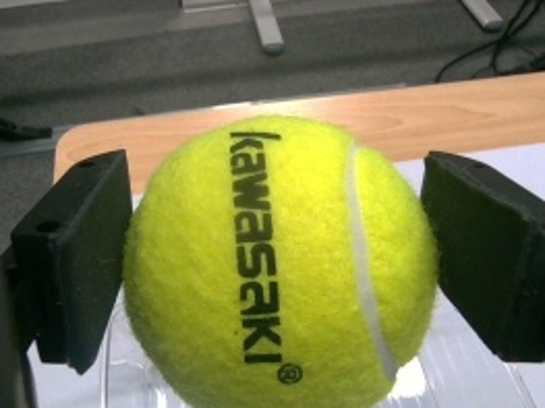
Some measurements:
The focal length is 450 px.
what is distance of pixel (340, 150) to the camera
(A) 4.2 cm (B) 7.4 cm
(B) 7.4 cm
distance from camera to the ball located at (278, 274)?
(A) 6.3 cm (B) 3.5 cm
(A) 6.3 cm
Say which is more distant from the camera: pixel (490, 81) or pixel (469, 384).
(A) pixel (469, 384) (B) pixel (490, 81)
(B) pixel (490, 81)
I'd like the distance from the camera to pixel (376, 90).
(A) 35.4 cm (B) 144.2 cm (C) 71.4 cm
(B) 144.2 cm
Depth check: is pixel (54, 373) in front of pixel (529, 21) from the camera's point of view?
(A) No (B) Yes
(B) Yes
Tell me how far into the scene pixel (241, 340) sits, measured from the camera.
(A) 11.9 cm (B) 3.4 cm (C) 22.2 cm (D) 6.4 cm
(D) 6.4 cm
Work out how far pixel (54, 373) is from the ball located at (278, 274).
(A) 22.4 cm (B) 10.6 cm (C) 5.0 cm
(A) 22.4 cm
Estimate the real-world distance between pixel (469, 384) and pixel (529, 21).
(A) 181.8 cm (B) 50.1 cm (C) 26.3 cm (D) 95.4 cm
(A) 181.8 cm
